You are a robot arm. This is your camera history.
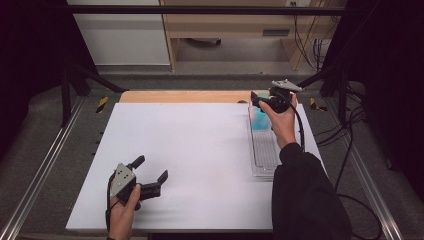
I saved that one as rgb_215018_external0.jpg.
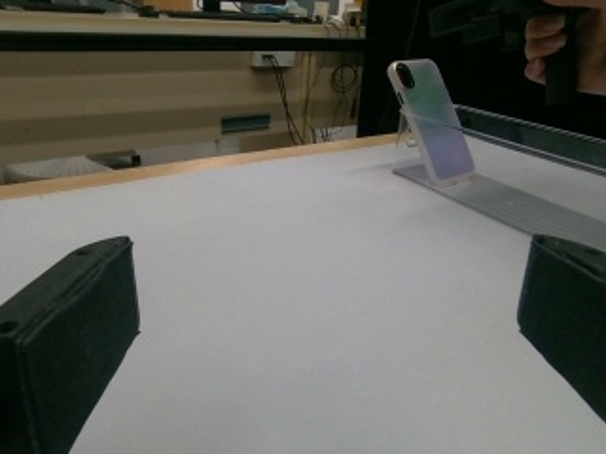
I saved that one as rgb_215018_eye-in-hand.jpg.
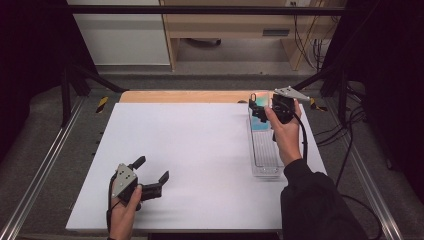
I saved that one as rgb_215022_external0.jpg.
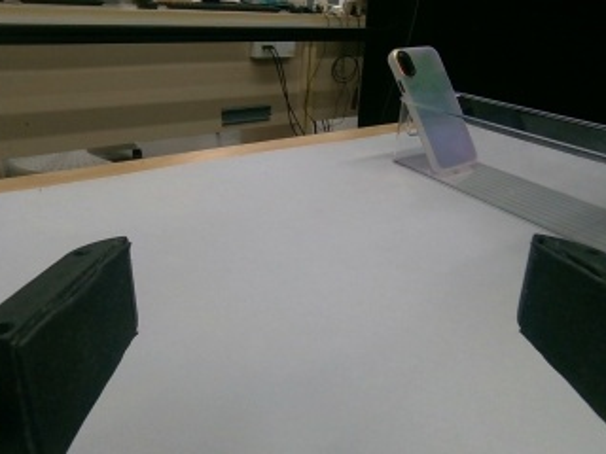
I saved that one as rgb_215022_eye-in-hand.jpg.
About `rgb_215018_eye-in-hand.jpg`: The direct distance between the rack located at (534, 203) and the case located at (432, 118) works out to 13.5 centimetres.
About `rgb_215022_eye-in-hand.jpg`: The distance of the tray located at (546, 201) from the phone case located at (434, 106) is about 15.3 centimetres.
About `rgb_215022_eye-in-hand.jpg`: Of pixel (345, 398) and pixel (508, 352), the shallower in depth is pixel (345, 398).
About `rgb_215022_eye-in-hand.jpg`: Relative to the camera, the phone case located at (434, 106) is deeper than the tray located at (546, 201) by 8.6 centimetres.
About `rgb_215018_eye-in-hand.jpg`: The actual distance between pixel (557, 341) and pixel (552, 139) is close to 39.8 centimetres.
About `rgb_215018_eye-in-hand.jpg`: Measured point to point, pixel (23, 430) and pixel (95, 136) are 145.1 centimetres apart.
